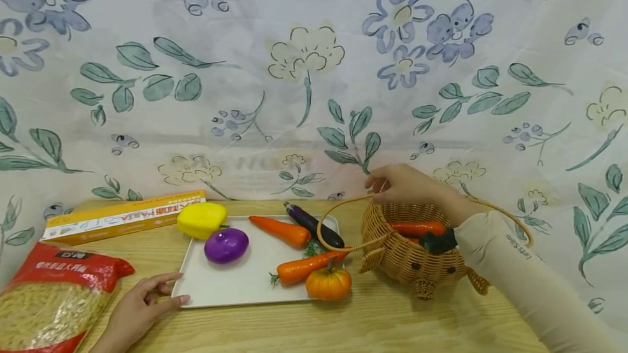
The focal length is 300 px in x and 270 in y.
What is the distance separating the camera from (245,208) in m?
0.715

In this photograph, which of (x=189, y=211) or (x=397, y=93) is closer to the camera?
(x=397, y=93)

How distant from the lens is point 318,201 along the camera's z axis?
0.743 m

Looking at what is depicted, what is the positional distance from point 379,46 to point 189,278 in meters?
0.561

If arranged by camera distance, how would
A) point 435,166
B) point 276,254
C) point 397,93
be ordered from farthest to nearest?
point 435,166
point 276,254
point 397,93

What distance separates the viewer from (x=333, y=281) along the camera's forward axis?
19.86 inches

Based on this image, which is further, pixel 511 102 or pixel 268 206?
pixel 268 206

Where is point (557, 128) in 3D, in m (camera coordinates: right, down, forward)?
(0.468, -0.102, 0.536)

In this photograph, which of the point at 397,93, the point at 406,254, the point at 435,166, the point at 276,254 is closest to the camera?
the point at 406,254

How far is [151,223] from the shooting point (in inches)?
26.43

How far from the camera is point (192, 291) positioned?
557 mm

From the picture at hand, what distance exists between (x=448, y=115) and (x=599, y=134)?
0.826 ft

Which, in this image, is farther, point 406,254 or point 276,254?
point 276,254

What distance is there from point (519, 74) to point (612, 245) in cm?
35.5

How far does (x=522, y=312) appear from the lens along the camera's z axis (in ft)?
1.047

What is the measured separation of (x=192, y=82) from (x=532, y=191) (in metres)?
0.714

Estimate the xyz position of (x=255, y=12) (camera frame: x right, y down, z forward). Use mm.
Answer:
(-89, -277, 464)

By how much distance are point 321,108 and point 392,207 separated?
30.5 cm

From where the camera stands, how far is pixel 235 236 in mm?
597

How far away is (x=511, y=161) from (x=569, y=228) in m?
0.196

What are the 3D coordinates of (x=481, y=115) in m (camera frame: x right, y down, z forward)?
(0.348, -0.141, 0.596)

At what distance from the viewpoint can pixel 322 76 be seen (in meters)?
0.534

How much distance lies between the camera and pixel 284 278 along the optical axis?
563 millimetres
